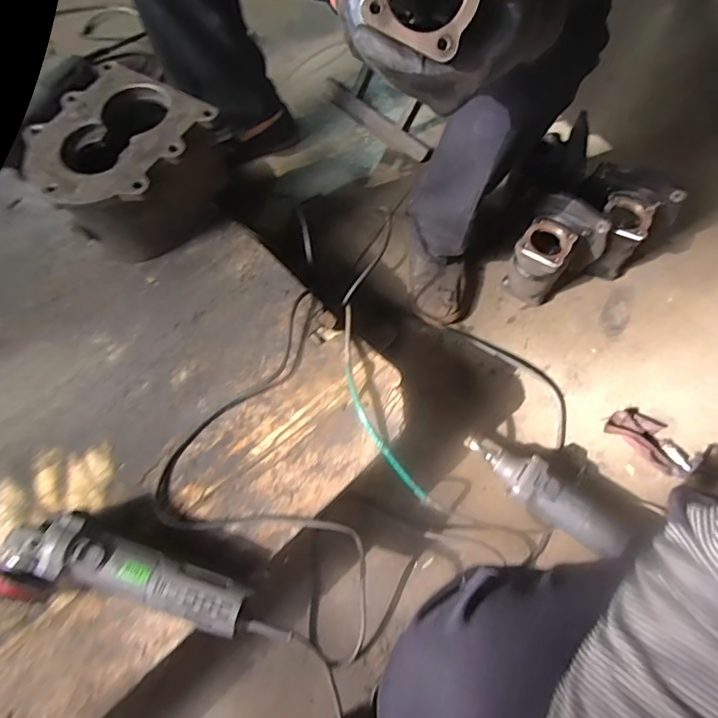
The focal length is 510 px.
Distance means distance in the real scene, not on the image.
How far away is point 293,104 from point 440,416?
772 millimetres

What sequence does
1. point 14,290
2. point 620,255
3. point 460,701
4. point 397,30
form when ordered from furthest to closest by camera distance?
point 620,255
point 14,290
point 397,30
point 460,701

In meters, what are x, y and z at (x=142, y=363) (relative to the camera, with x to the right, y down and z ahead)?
(-0.294, 0.005, 0.691)

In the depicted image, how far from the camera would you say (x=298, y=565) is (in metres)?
0.714

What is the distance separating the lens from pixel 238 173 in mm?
918

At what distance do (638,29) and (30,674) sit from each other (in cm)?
157.5

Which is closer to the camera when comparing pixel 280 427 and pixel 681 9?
pixel 280 427

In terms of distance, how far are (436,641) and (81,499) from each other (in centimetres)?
50.7

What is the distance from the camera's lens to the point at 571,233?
782 millimetres

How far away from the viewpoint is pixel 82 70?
84.0cm

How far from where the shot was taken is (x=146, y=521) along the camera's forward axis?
1.888 ft

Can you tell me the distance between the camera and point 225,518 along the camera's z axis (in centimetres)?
60.2

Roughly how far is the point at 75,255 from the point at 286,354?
372 mm

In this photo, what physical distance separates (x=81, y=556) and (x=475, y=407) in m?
0.582

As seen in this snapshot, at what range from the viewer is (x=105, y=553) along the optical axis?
20.96 inches

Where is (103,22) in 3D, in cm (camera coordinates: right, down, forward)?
(-59.0, -77.5, 117.2)

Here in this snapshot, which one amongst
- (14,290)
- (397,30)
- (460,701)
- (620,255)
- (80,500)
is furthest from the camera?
(620,255)

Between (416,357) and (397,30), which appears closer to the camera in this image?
(397,30)

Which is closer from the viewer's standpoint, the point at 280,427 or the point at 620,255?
the point at 280,427

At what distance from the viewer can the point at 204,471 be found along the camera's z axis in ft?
2.071

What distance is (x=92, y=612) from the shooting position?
56.9cm

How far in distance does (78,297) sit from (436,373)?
0.558m

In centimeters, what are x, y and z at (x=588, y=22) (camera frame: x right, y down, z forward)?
(21.5, -31.5, 47.7)
